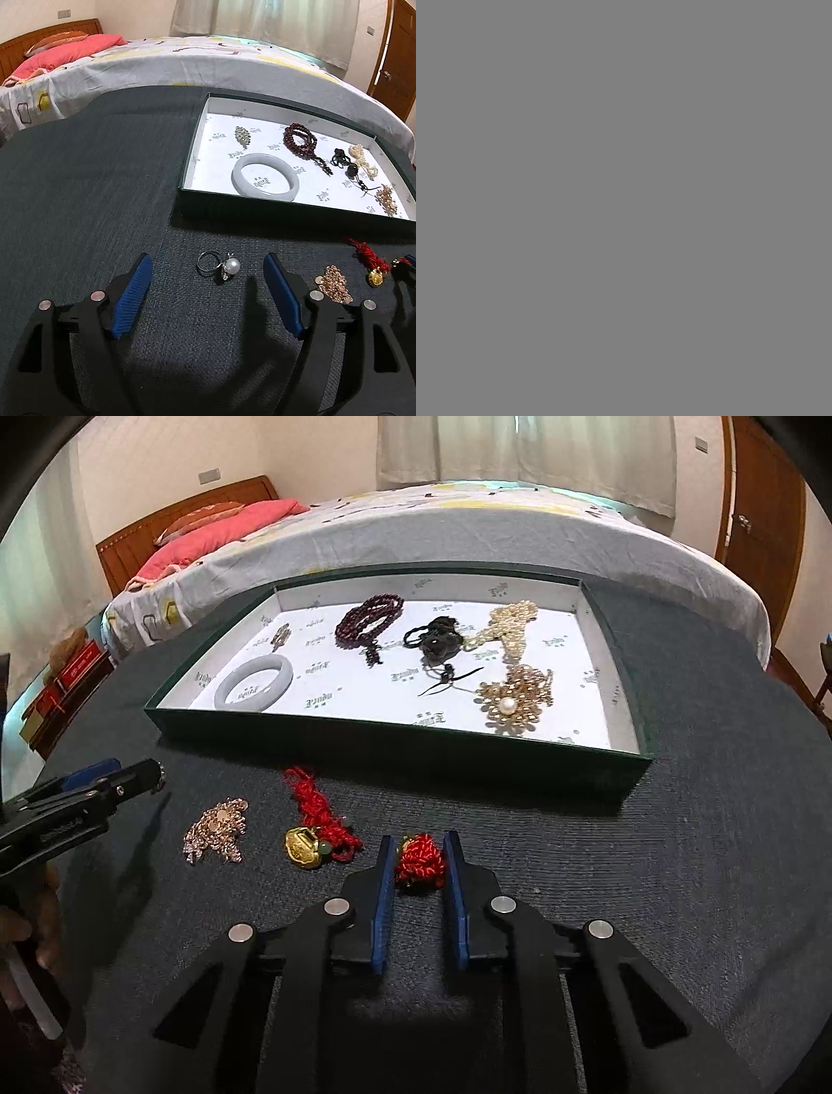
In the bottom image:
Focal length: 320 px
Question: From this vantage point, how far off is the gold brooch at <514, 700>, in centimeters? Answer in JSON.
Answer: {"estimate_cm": 16.1}

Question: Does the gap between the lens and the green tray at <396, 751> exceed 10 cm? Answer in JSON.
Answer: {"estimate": true}

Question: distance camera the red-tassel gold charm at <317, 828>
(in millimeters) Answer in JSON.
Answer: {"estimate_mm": 133}

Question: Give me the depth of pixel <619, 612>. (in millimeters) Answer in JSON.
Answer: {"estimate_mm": 273}

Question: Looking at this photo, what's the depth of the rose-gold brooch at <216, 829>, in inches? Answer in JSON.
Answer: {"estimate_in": 5.5}

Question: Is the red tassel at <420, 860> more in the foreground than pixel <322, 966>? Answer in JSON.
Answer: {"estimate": false}

